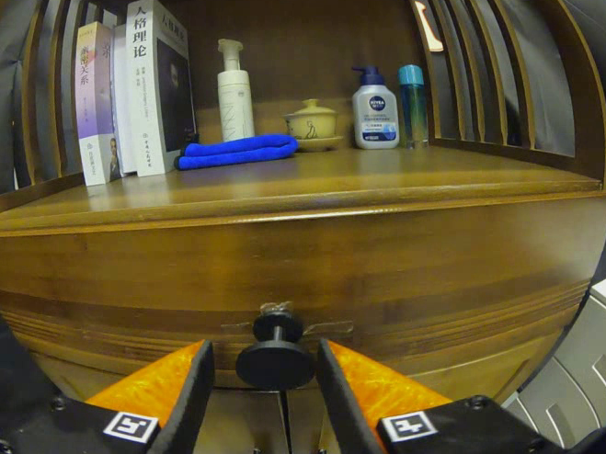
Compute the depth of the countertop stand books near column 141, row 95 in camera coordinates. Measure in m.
About 0.265 metres.
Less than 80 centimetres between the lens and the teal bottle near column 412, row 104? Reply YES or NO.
YES.
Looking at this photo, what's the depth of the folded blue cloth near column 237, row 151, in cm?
About 31.2 centimetres.
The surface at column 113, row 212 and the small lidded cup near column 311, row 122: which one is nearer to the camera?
The surface at column 113, row 212.
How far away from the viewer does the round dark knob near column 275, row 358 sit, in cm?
About 11.7 centimetres.
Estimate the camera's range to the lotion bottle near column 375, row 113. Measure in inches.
About 14.7 inches.
